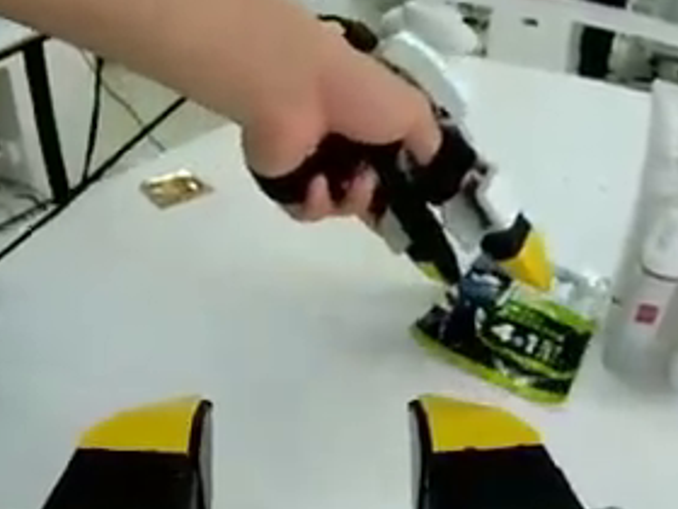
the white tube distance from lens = 26.8 cm.
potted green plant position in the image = No potted green plant visible.
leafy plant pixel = No leafy plant in this image.
